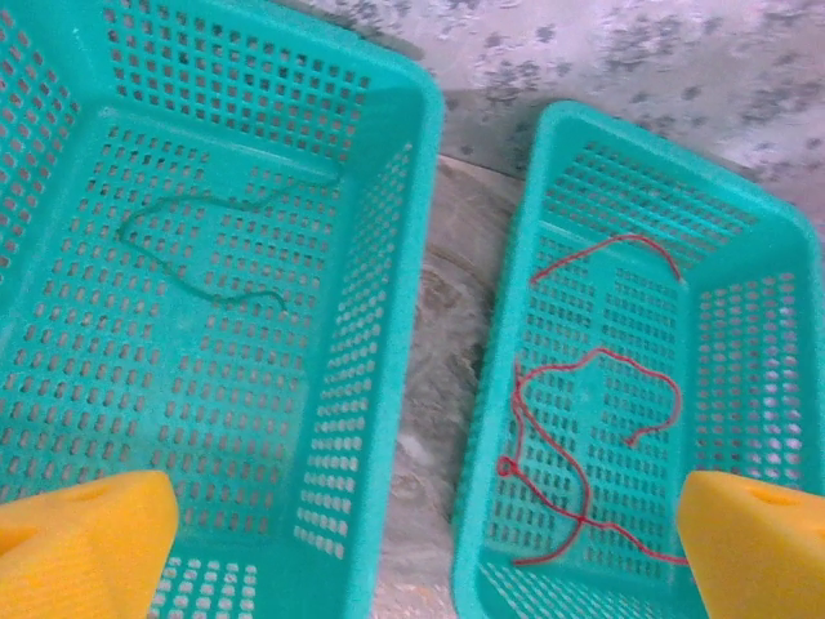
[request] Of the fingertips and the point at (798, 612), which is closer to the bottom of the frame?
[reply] the point at (798, 612)
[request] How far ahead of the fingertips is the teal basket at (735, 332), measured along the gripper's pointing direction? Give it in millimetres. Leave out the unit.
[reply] 313
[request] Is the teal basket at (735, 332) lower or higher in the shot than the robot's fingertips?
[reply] higher
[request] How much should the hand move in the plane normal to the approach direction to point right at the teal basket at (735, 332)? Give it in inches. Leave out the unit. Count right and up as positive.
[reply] [10.5, -5.1]
